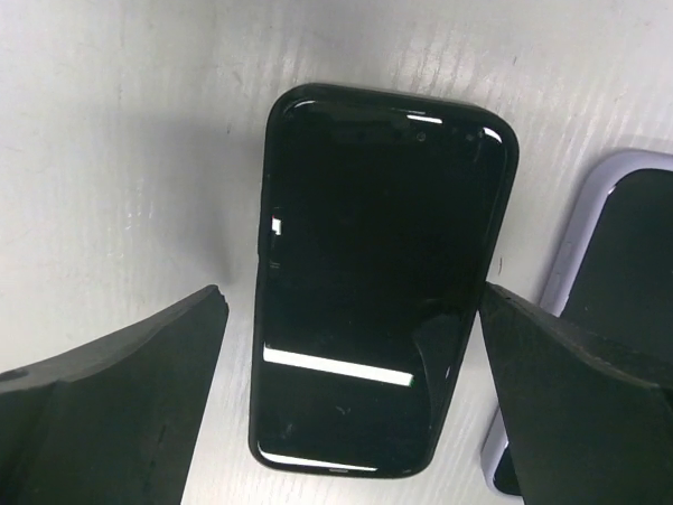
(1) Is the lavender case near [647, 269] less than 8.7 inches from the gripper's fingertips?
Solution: yes
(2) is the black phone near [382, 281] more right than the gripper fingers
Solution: yes
